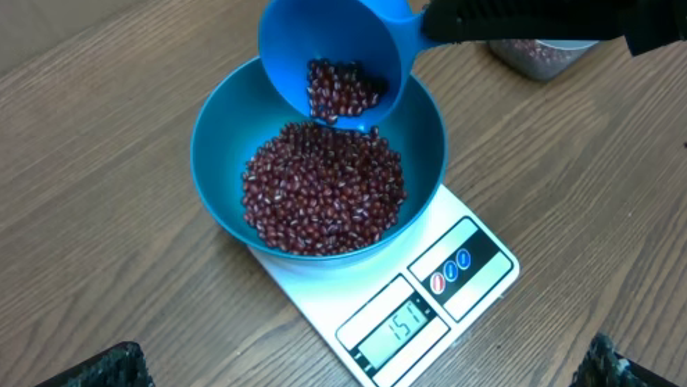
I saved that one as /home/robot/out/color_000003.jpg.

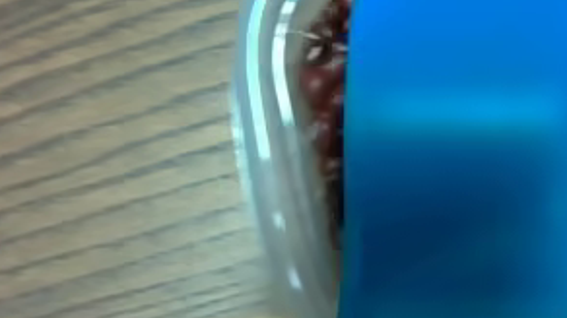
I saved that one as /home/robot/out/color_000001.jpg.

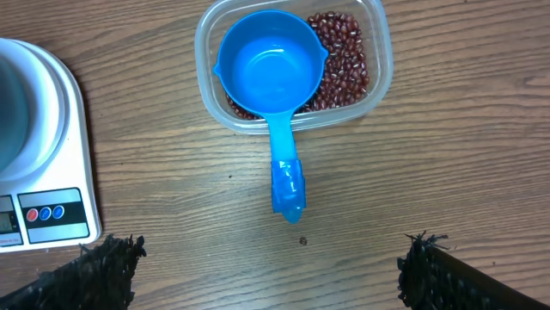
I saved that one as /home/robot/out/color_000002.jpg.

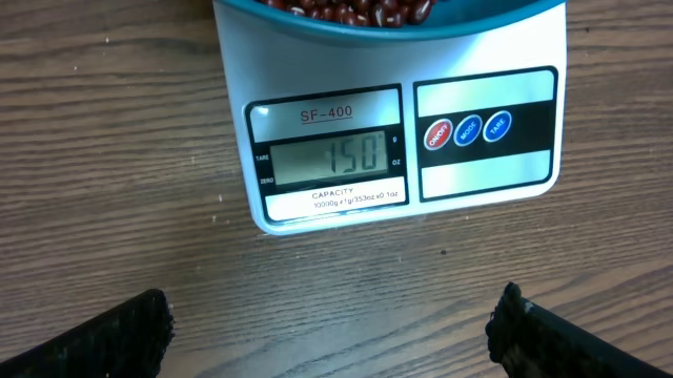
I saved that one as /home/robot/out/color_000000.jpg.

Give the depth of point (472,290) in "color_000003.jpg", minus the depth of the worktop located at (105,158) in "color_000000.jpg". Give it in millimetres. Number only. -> 173
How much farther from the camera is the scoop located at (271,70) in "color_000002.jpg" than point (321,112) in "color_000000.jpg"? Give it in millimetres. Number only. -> 120
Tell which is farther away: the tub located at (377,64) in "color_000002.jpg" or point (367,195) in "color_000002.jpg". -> point (367,195) in "color_000002.jpg"
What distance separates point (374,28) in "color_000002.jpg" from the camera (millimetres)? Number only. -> 234
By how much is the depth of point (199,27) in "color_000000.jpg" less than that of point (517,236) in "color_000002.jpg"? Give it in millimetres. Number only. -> 135
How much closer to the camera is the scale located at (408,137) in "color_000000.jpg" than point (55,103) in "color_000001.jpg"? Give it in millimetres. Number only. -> 51
